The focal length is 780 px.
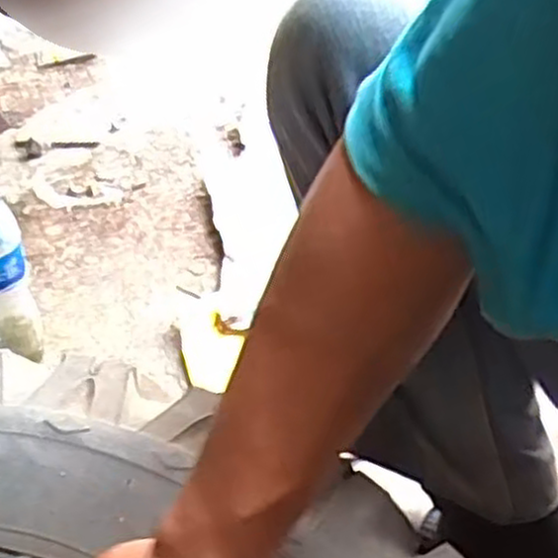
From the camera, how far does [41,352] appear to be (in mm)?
799

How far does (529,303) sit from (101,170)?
0.831 metres

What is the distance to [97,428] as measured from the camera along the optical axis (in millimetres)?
502

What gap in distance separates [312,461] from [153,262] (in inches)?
24.24

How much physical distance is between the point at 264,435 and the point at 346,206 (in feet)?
0.358

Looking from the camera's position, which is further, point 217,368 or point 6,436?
point 217,368

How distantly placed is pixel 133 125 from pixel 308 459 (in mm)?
892

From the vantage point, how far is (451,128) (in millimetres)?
331

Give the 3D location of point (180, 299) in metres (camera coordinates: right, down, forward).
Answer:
(-0.115, 0.024, 0.899)

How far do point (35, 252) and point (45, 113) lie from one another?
1.000ft

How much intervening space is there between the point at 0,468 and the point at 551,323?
1.106 ft

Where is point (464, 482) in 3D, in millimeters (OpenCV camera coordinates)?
(122, 137, 530)

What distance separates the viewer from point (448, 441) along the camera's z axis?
530 millimetres

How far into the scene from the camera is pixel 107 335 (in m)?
0.857

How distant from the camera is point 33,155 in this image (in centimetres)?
109.1

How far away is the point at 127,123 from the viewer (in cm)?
117.2

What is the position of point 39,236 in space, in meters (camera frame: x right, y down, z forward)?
(-0.304, -0.054, 0.975)

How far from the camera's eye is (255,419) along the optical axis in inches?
14.33

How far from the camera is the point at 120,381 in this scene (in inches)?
21.40
